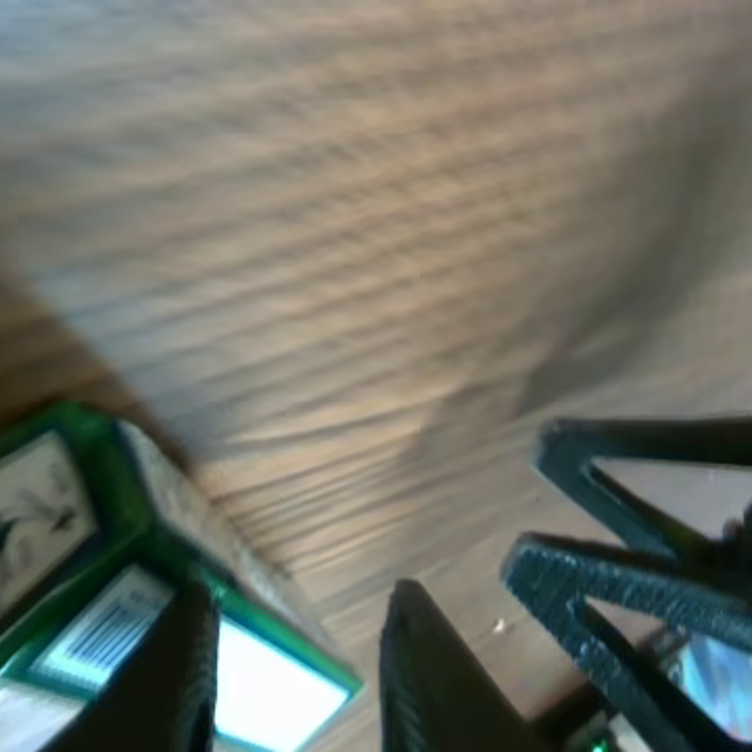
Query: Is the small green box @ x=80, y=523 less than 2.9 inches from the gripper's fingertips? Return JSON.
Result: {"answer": true}
